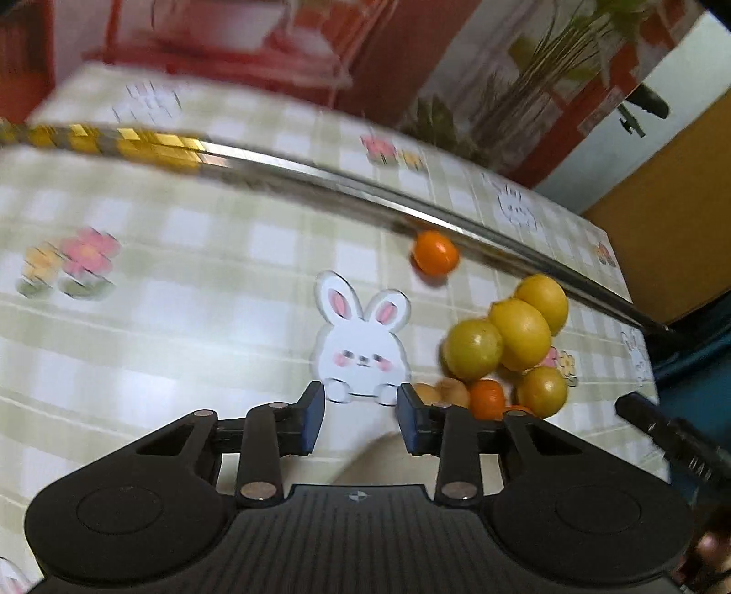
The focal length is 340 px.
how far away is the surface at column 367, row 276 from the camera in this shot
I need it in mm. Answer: About 266 mm.
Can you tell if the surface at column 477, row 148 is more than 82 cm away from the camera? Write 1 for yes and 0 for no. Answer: 0
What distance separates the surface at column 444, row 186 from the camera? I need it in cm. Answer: About 37 cm.
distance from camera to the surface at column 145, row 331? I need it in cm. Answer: About 18 cm.
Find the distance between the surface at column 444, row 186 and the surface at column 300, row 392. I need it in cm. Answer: About 28 cm.
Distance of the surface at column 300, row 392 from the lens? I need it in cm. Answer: About 21 cm.
